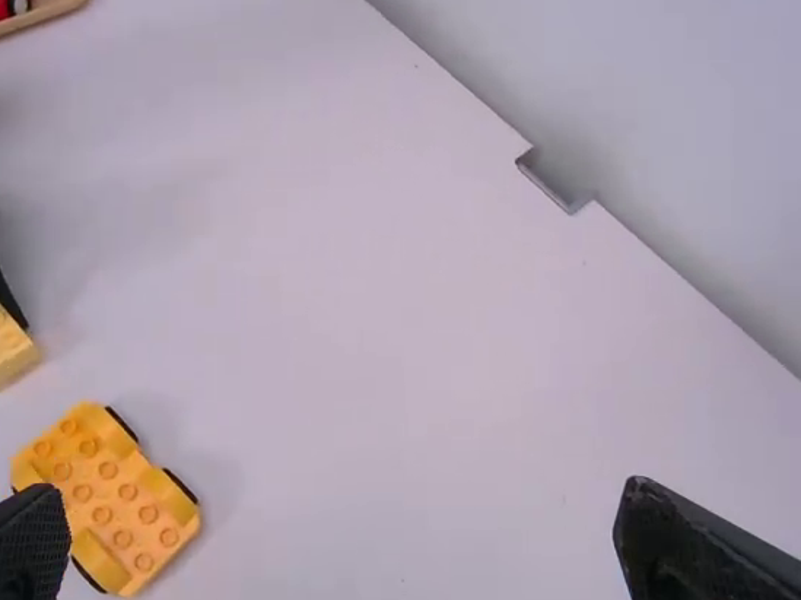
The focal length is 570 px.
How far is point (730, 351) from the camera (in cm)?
41.2
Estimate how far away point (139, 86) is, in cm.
44.3
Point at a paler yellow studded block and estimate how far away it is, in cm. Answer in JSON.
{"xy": [132, 511], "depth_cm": 28.5}
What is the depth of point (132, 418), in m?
0.329
